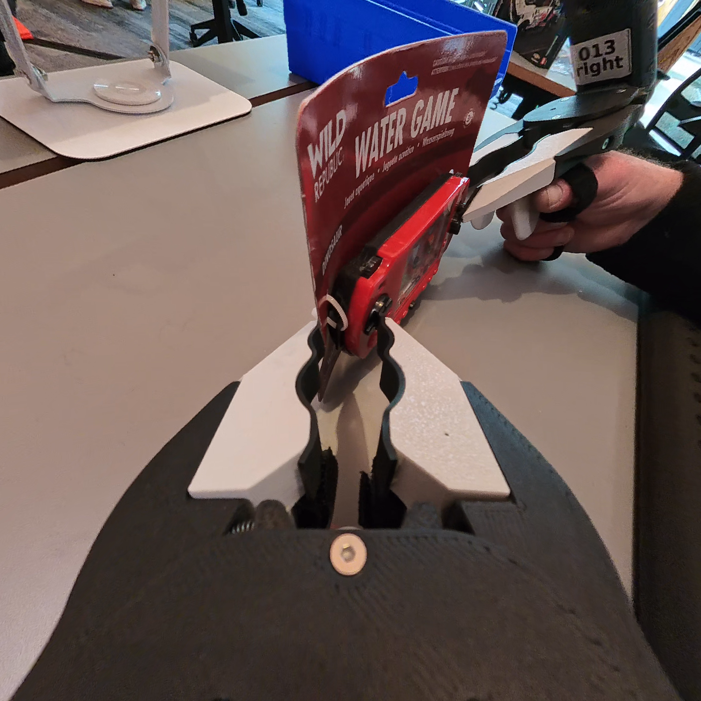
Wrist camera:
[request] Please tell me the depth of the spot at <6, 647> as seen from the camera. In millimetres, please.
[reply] It's about 111 millimetres away.
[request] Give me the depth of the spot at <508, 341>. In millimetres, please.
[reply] Its depth is about 243 millimetres.
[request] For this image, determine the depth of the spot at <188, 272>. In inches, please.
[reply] About 8.6 inches.
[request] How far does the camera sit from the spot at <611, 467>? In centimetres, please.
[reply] I'd estimate 19.9 centimetres.
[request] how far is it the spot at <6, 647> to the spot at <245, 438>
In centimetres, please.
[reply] Around 14.2 centimetres.
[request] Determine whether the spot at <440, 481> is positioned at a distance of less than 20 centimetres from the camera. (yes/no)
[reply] yes
